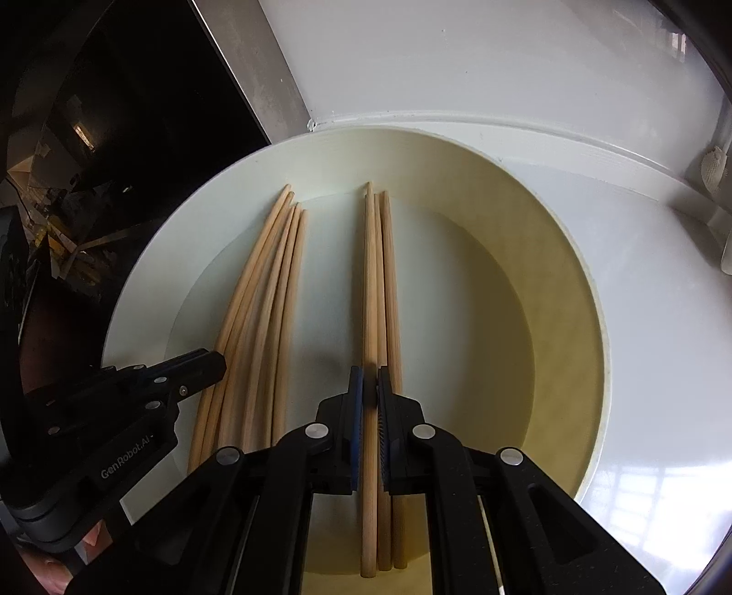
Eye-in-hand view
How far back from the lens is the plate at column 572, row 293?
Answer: approximately 95 mm
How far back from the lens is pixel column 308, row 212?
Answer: approximately 207 mm
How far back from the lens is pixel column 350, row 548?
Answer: approximately 107 mm
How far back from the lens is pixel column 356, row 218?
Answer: approximately 194 mm
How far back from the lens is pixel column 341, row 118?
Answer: approximately 242 mm
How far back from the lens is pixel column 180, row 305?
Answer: approximately 203 mm
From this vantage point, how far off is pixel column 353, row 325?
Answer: approximately 161 mm
